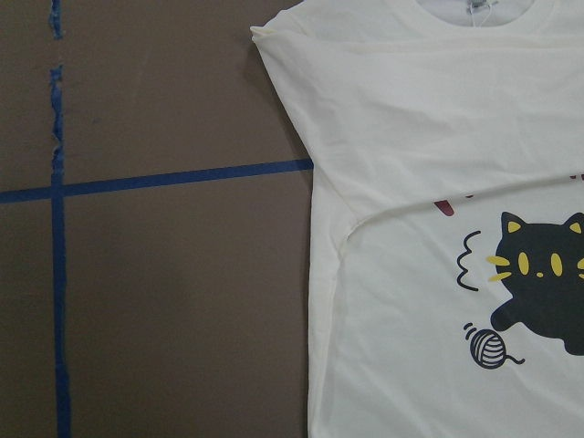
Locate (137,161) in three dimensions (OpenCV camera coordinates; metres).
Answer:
(-0.131, -0.050, 0.359)

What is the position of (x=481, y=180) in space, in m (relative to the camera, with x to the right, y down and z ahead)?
(0.167, -0.037, 0.377)

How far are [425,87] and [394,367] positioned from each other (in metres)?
0.252

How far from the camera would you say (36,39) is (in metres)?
0.378

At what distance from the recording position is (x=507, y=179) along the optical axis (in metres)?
0.379

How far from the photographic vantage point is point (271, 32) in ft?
1.316

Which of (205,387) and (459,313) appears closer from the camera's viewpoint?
(205,387)

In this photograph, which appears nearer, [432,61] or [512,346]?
[512,346]

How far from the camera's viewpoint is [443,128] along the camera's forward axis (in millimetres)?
384

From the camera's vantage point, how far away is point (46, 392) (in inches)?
12.19

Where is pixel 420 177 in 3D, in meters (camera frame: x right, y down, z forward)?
(0.112, -0.038, 0.371)

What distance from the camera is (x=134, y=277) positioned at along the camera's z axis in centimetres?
33.5

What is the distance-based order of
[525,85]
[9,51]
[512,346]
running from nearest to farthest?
[512,346] → [9,51] → [525,85]

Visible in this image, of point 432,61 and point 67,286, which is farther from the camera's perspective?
point 432,61

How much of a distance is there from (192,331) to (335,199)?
0.158 m

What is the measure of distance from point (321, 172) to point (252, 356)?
16.2 centimetres

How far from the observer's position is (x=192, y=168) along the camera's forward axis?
0.362m

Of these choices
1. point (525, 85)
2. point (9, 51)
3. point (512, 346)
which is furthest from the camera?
point (525, 85)

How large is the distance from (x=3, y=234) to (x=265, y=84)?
0.826ft

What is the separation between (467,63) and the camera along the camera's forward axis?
0.409 m

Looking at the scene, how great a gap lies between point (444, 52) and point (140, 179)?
0.309 meters

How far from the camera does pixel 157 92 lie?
37.6 cm

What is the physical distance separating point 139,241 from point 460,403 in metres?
0.286
